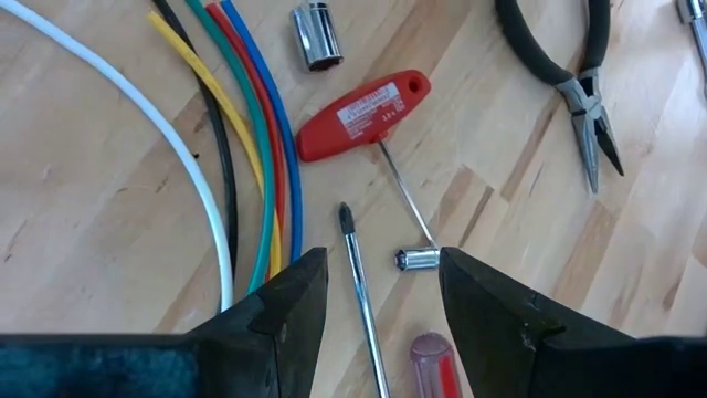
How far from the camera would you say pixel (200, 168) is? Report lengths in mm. 156 mm.
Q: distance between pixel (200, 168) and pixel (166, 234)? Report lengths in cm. 3.1 cm.
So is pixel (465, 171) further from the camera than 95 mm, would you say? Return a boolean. True
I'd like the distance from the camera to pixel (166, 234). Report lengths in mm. 150 mm.
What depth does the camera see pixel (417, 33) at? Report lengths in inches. 7.8 in.
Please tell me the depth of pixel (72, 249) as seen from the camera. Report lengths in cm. 13.8 cm.
